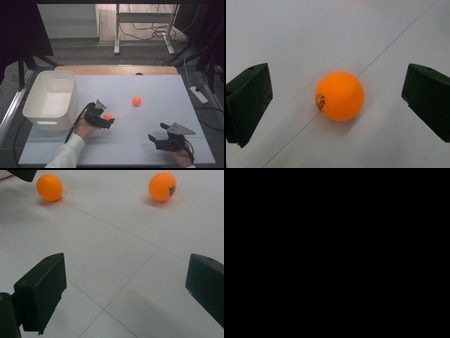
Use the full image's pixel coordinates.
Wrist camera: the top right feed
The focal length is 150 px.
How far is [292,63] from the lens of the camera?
5.97 inches

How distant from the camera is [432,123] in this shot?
7.8 centimetres

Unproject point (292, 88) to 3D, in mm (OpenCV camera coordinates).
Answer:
(-43, 4, 141)

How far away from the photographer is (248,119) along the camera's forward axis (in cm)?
7.0

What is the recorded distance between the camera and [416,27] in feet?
0.64

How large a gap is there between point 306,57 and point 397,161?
12.6 cm

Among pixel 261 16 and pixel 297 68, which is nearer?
pixel 297 68

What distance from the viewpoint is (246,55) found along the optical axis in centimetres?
14.8

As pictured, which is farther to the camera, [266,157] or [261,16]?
[261,16]

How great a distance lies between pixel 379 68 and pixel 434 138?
80mm

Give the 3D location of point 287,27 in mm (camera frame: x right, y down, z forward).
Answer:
(-58, -64, 169)

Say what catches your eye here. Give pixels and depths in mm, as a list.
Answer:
- orange ball (339, 96): 105 mm

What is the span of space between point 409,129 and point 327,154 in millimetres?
77

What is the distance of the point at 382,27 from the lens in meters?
0.19

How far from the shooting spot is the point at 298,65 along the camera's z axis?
15.2cm

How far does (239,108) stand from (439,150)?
0.516 feet

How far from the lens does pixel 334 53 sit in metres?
0.16
